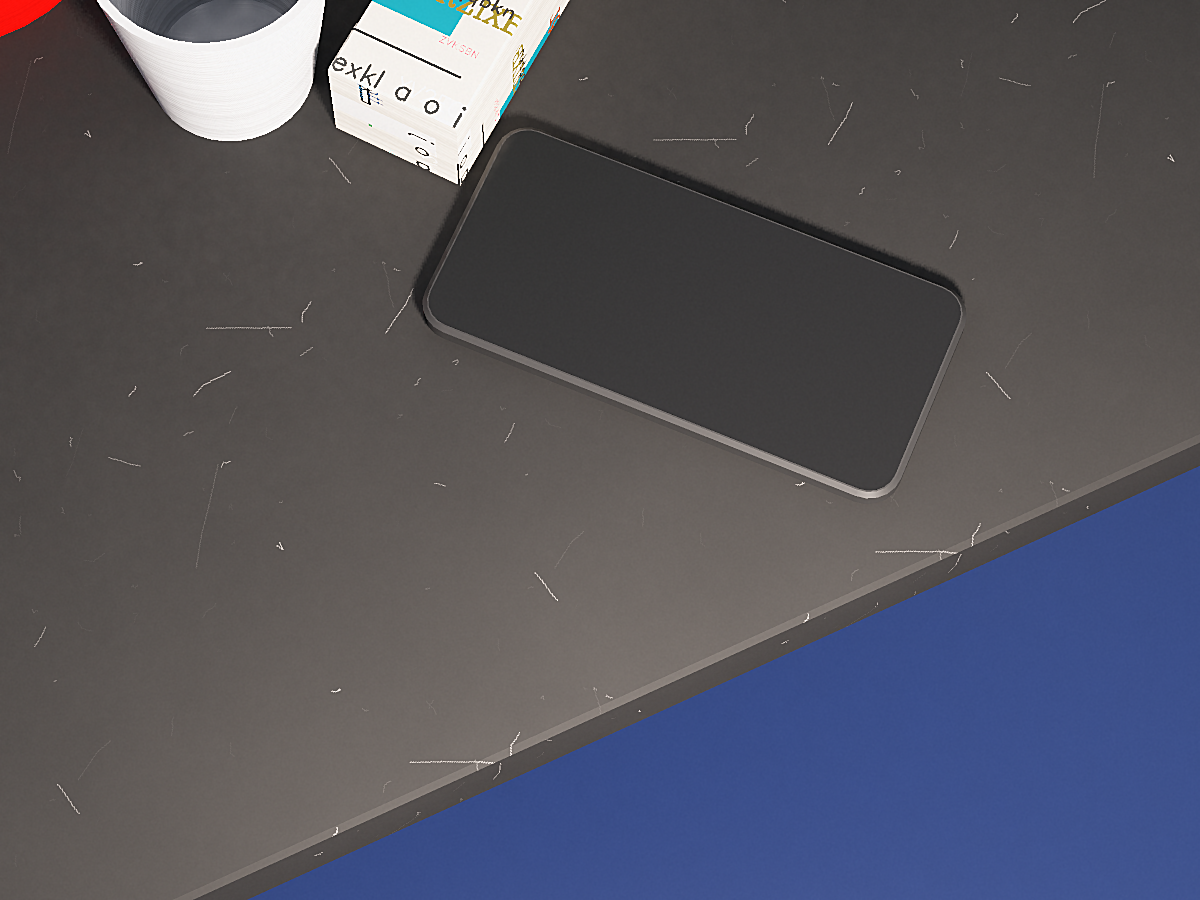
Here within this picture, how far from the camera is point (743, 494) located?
96.6 centimetres

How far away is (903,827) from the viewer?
1.689 m

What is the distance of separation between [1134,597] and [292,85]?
87.2cm

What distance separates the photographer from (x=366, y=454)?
0.969m

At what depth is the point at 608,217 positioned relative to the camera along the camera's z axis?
0.991 m

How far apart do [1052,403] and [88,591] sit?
30.5 centimetres

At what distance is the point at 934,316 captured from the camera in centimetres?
98.0

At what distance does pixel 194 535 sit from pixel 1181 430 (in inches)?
12.15

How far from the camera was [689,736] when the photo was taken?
170.6cm

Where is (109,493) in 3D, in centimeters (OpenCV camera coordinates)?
(-15.1, 1.3, 96.4)

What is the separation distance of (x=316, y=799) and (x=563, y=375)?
6.02 inches

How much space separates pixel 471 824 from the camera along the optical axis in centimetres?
168.6

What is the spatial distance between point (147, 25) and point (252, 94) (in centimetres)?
5.4

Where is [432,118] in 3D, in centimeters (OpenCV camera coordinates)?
(-5.2, -10.3, 96.9)

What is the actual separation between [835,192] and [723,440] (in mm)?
97

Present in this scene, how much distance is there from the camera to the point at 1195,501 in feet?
5.776

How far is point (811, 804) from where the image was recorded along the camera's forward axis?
66.64 inches

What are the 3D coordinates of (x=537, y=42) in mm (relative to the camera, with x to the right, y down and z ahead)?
(-20, -132, 1014)
